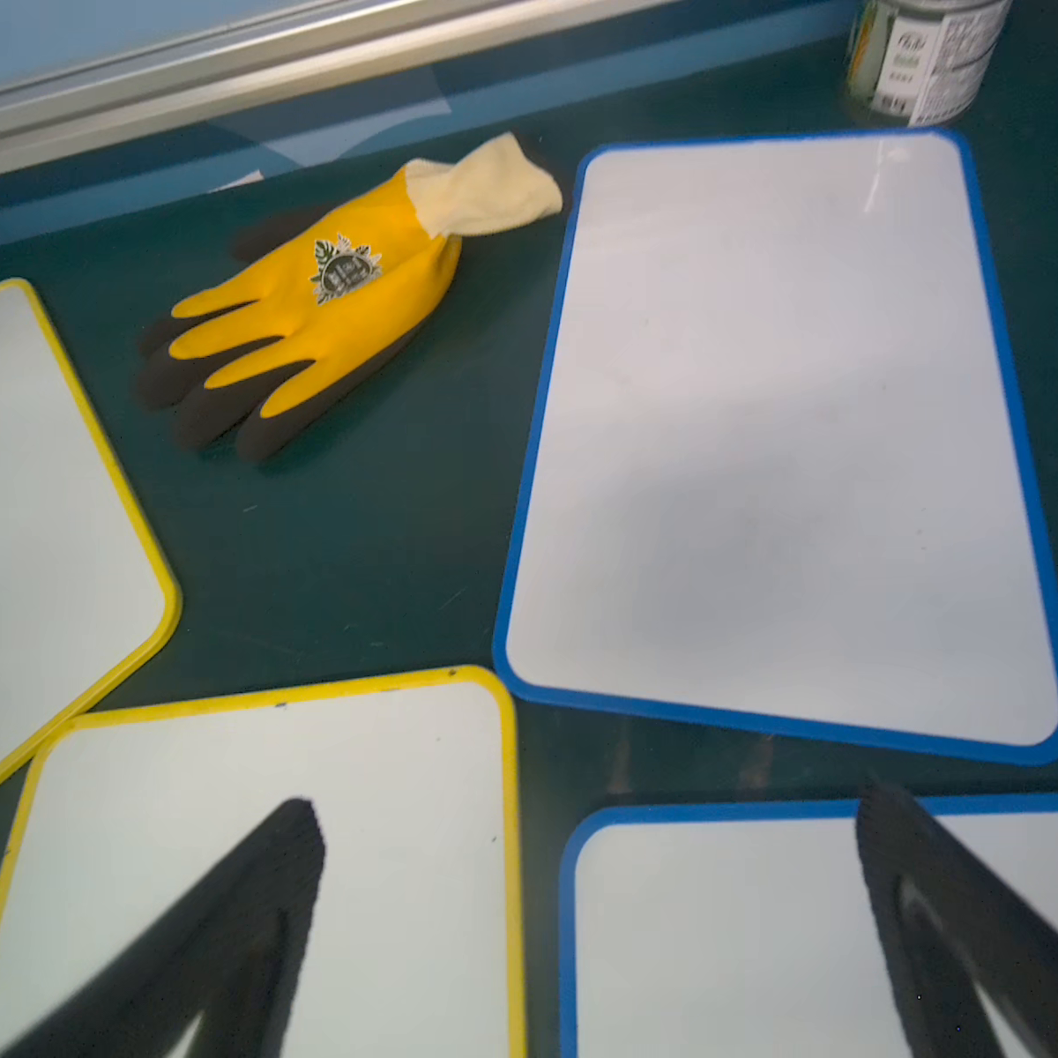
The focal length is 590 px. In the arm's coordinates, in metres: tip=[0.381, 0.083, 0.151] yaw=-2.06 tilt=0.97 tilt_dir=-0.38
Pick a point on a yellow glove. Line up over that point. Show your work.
Yellow glove: at (285, 336)
Going straight down, the gripper lands at: (635, 847)
Error right in the picture ≈ -0.177 m
Error up in the picture ≈ 0.224 m
Picture right, in the arm's axes = (cos(yaw), sin(yaw)) = (cos(-2.06), sin(-2.06)) = (-0.470, -0.883)
Picture up, in the arm's axes = (-sin(yaw), cos(yaw)) = (0.883, -0.470)
Move = error right × picture right + error up × picture up = -0.177 × (-0.470, -0.883) + 0.224 × (0.883, -0.470) = (0.281, 0.051) m
Goal = tip + move = (0.381, 0.083) + (0.281, 0.051) = (0.662, 0.134) m
Length of the move = √(0.281² + 0.051²) = 0.286 m
Lined up before the move (within 0.02 m)? 0.286 ≥ 0.02, so no
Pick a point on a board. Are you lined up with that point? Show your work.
Board: at (149, 787)
Going straight down, the gripper lands at: (635, 847)
Error right in the picture ≈ -0.206 m
Error up in the picture ≈ 0.019 m
Picture right, in the arm's axes = (cos(yaw), sin(yaw)) = (cos(-2.06), sin(-2.06)) = (-0.470, -0.883)
Picture up, in the arm's axes = (-sin(yaw), cos(yaw)) = (0.883, -0.470)
Move = error right × picture right + error up × picture up = -0.206 × (-0.470, -0.883) + 0.019 × (0.883, -0.470) = (0.114, 0.173) m
Goal = tip + move = (0.381, 0.083) + (0.114, 0.173) = (0.495, 0.256) m
Length of the move = √(0.114² + 0.173²) = 0.207 m
Lined up (within 0.02 m)? 0.207 ≥ 0.02, so no
